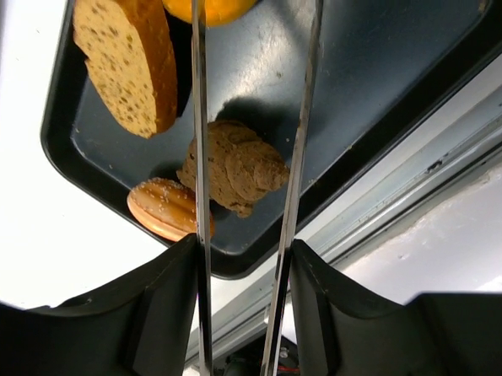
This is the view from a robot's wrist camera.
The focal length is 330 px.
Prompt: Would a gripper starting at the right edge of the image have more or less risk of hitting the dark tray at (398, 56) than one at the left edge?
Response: More

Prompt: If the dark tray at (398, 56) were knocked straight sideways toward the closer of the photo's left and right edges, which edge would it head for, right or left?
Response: Right

